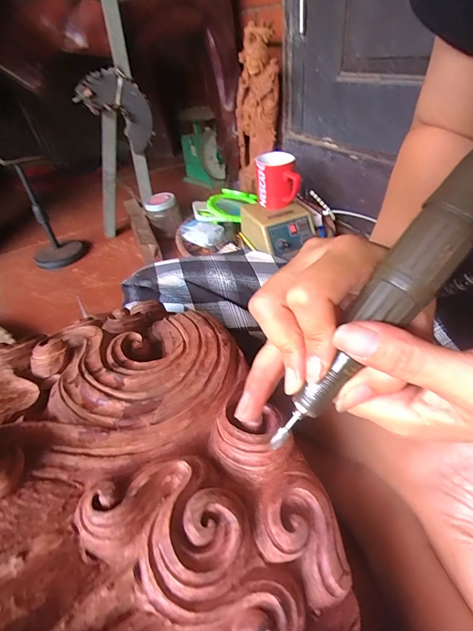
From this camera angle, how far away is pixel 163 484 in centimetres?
17.6

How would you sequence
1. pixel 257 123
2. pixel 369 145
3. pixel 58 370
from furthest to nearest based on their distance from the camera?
pixel 257 123 → pixel 369 145 → pixel 58 370

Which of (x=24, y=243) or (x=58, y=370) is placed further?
(x=24, y=243)

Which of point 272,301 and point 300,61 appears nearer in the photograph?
point 272,301

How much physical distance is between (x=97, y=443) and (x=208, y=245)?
2.014ft

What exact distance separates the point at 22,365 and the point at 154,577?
16.6 cm

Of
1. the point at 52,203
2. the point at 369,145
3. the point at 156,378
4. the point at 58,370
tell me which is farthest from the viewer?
the point at 52,203

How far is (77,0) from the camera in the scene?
0.587m

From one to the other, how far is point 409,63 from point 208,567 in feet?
2.447

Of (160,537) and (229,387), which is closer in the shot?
(160,537)

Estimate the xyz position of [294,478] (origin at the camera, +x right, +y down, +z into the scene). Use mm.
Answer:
(31, 86, 186)

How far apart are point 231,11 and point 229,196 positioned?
38.4 cm

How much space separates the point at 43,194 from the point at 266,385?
1135mm

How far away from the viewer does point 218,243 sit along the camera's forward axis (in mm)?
773

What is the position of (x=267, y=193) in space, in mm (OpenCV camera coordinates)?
(63, -248, 714)

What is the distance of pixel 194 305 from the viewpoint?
375 millimetres

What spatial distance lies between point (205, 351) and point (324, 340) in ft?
0.312

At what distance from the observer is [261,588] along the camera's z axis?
0.156 meters

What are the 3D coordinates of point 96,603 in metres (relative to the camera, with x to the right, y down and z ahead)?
(-0.054, 0.112, 0.137)

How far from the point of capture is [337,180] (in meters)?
0.752

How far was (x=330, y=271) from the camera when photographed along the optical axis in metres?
0.153

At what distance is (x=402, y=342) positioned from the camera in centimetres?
14.5

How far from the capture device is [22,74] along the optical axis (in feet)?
2.103
